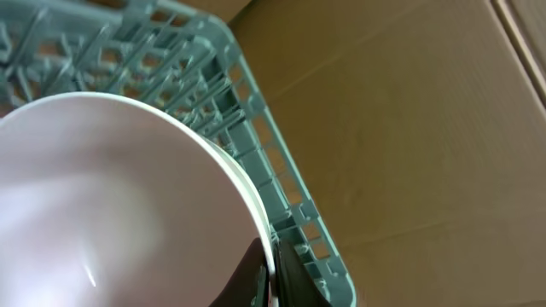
Operator: what is distance of the point at (76,228) to the camera
Measure in mm.
Robot: 127 mm, roughly.
Operator: Quick one: depth of the point at (197,171)? Measure in mm.
Robot: 120 mm from the camera.
Operator: What's the camera's distance to the point at (323,52)? Measure in mm.
Robot: I'd estimate 558 mm.
Operator: What distance is the point at (92,279) from the camera at? Measure in mm.
Robot: Maybe 129 mm.
Operator: For this image, determine the depth of the point at (95,236). Measure in mm.
Robot: 131 mm.
Operator: How far does the point at (196,273) lie from the point of view of this shot? Measure in mm.
Robot: 133 mm or so.
Operator: How far apart, point to point, are the point at (92,279) and the point at (185,114)? Measure in mm.
Robot: Just about 332 mm.
Operator: Estimate depth: the point at (185,114). Measure in mm.
Robot: 435 mm or so.
